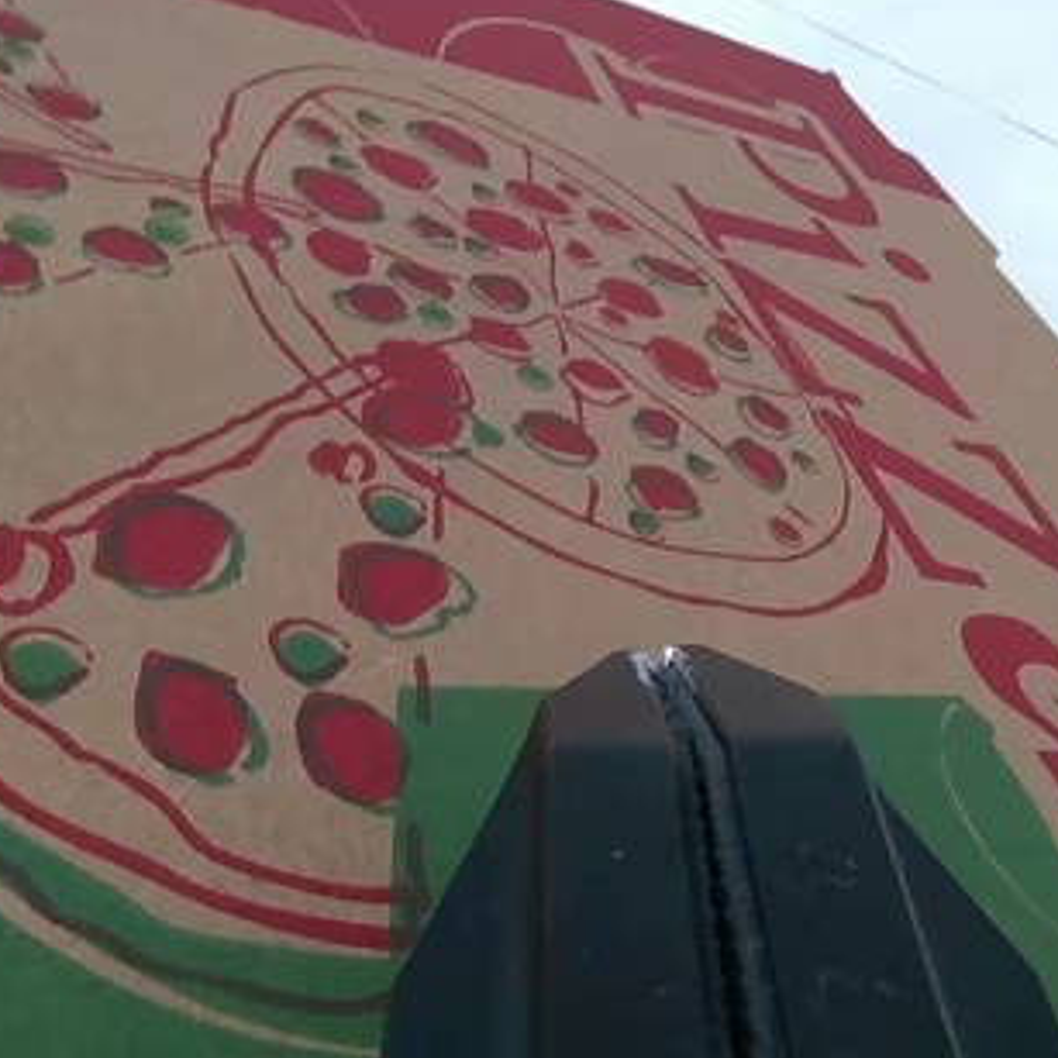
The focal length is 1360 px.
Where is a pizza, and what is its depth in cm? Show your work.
Position in the image: (573, 370)
Edges: (213, 162), (877, 528)
Size in pixels = sqrt((877 - 213)^2 + (528 - 162)^2) = 758 px
Physical size ≈ 8.8 cm
Distance from the camera = focal length * physical size / size in pixels = 1360 * 8.8 / 758 = 15.8 cm
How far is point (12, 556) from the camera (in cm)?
10.3
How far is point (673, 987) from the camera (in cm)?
6.1
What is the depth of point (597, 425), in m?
0.150
